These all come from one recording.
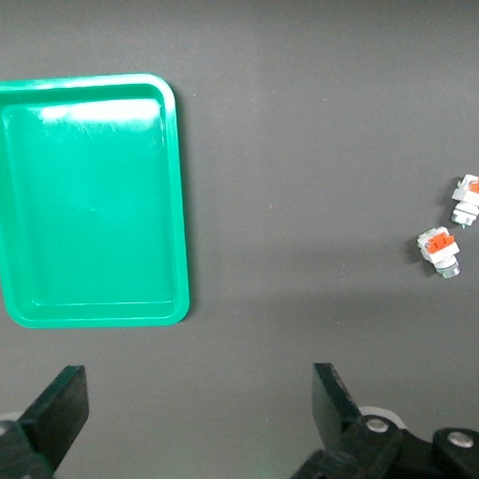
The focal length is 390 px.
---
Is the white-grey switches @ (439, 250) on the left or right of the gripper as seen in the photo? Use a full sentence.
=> The white-grey switches @ (439, 250) lies to the gripper's right.
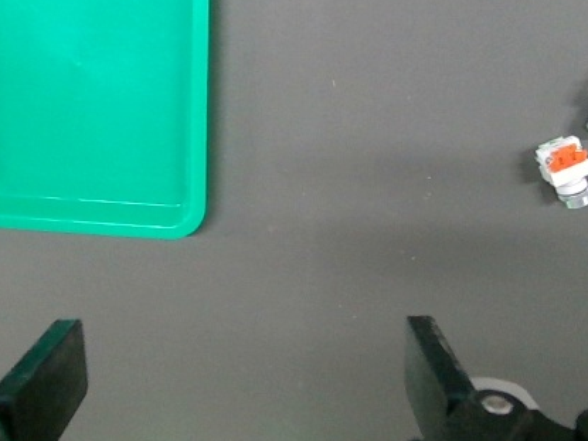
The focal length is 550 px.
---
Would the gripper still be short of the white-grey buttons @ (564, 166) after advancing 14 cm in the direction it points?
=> Yes.
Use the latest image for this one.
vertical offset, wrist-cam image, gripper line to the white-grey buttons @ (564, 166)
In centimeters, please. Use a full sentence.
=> In the end effector frame, the vertical misalignment between the approach axis and the white-grey buttons @ (564, 166) is 1.4 cm up.
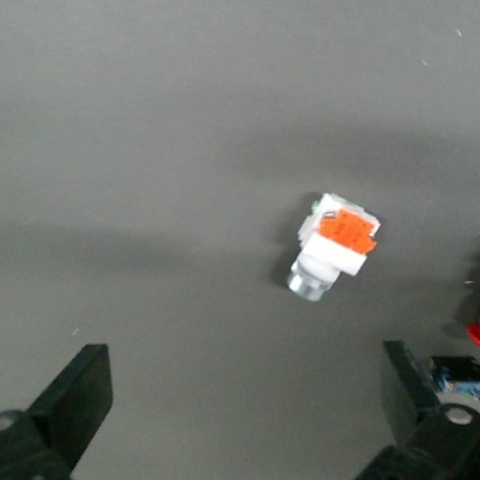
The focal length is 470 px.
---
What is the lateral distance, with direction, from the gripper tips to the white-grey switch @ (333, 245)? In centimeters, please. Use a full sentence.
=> The lateral shift required before the jaws line up with the white-grey switch @ (333, 245) is 4.3 cm to the right.
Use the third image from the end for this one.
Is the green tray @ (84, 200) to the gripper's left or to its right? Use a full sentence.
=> The lateral correction needed for the green tray @ (84, 200) is to the left.
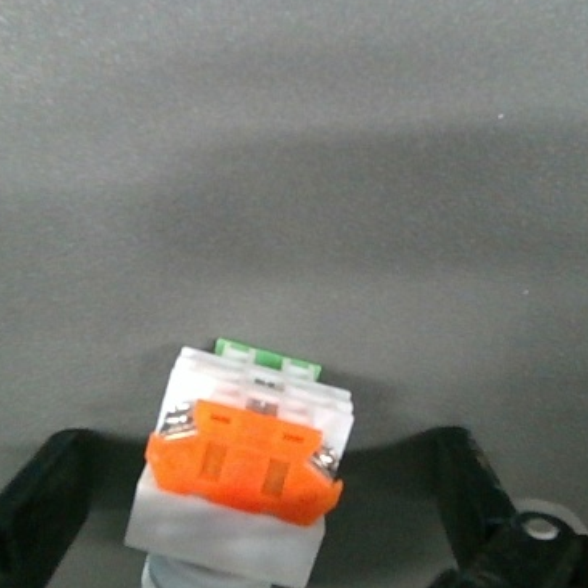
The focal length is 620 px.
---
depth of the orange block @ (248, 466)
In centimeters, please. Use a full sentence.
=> Relative to the camera, the orange block @ (248, 466) sits at a depth of 11.5 cm.
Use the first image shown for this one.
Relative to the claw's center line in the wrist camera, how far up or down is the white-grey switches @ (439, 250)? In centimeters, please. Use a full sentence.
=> According to the wrist camera, the white-grey switches @ (439, 250) sits relative to the claw's center line at 2.3 cm up.
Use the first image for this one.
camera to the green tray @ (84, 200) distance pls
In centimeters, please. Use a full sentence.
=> The green tray @ (84, 200) appears at a camera distance of 53.4 cm.
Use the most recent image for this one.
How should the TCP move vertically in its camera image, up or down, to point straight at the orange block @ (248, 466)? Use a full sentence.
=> Pointing the TCP at the orange block @ (248, 466) means moving it in the image up.
